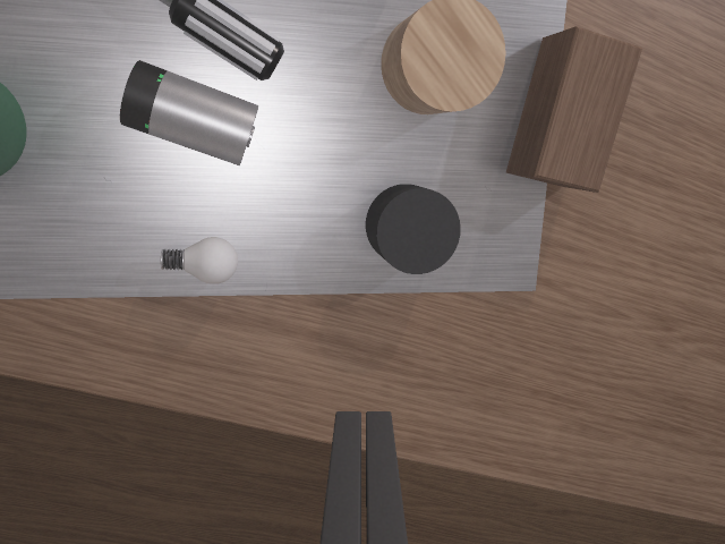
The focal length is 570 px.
Operator: What's the straight-line gap from fingertip to the battery?
A) 20.6 centimeters
B) 29.2 centimeters
Robot: A) 20.6 centimeters
Operator: The gripper tips — how far from the cylinder?
A) 21.6 centimeters
B) 31.5 centimeters
Robot: A) 21.6 centimeters
Operator: Tell me the sideways offset of the cap relative to the end effector.
A) 2.7 centimeters to the left
B) 2.7 centimeters to the right
Robot: B) 2.7 centimeters to the right
Operator: Determine the lateral and vertical displacement of the end effector required to align it with the point at (459,91) in the tool frame.
A) 4.9 centimeters to the left; 4.8 centimeters down
B) 4.9 centimeters to the left; 4.8 centimeters up
C) 4.9 centimeters to the right; 4.8 centimeters up
D) 4.9 centimeters to the right; 4.8 centimeters down
Robot: C) 4.9 centimeters to the right; 4.8 centimeters up
Operator: Quick one: depth of the cap?
A) 19.0 centimeters
B) 7.0 centimeters
C) 11.5 centimeters
D) 31.2 centimeters
Robot: D) 31.2 centimeters
Operator: what in-plane offset gets the end effector aligned with the block in the wrist cam view
A) 11.4 centimeters to the left; 3.7 centimeters up
B) 11.4 centimeters to the left; 3.7 centimeters down
C) 11.4 centimeters to the right; 3.7 centimeters down
D) 11.4 centimeters to the right; 3.7 centimeters up
Robot: D) 11.4 centimeters to the right; 3.7 centimeters up
